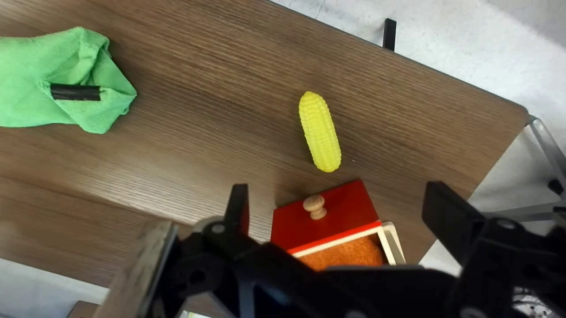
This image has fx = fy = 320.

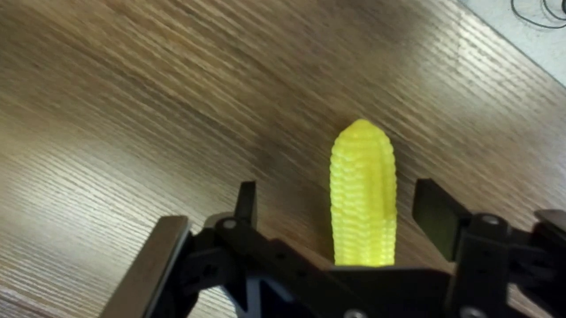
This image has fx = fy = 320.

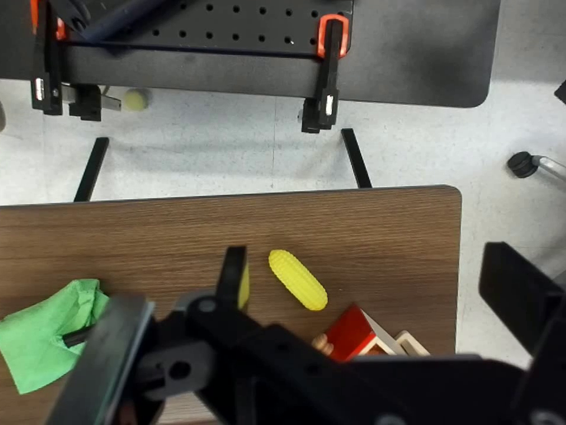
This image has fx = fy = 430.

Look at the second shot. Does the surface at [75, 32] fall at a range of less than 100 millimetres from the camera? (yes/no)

no

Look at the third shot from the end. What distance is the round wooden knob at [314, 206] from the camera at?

360 millimetres

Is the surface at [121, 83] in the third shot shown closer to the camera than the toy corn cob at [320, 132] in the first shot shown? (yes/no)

no

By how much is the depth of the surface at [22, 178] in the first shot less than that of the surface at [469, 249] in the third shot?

899 millimetres

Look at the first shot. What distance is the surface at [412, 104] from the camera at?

346 millimetres

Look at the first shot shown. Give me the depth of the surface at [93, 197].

412 millimetres

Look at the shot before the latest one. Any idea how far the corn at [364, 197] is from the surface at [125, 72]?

126 millimetres

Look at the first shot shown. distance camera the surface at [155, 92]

352 millimetres

